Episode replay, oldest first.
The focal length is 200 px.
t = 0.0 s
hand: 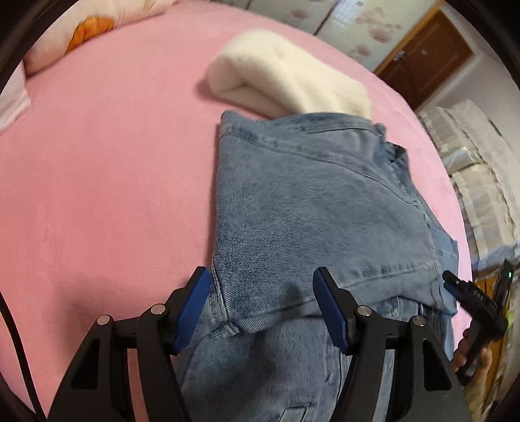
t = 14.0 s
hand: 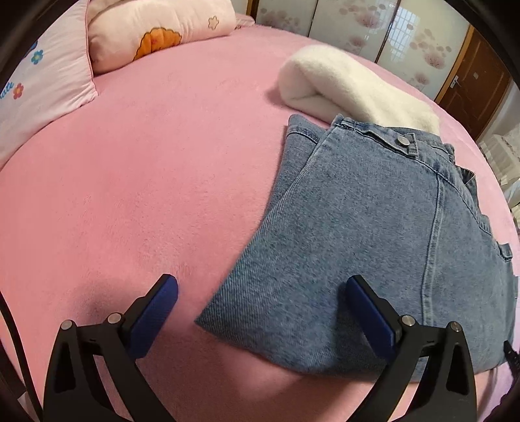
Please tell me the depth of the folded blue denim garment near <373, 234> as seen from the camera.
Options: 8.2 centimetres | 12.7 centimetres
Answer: 12.7 centimetres
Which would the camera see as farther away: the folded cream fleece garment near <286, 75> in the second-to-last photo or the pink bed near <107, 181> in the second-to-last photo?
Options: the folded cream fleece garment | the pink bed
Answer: the folded cream fleece garment
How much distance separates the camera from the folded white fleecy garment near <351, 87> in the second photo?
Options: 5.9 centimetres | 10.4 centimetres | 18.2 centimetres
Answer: 18.2 centimetres
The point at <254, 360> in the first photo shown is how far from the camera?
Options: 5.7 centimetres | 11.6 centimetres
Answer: 11.6 centimetres
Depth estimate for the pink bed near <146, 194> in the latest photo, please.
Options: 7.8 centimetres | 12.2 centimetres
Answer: 12.2 centimetres
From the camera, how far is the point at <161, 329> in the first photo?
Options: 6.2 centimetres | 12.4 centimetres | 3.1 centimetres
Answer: 6.2 centimetres
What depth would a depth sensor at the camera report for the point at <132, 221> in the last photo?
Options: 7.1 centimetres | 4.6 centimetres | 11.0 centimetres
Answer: 11.0 centimetres
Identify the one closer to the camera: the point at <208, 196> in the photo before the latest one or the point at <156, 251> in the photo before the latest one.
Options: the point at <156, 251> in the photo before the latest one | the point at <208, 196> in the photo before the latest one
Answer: the point at <156, 251> in the photo before the latest one
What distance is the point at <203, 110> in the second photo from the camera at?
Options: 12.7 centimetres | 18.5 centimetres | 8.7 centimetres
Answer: 18.5 centimetres
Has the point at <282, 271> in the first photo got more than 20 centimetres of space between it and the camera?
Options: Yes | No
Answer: No
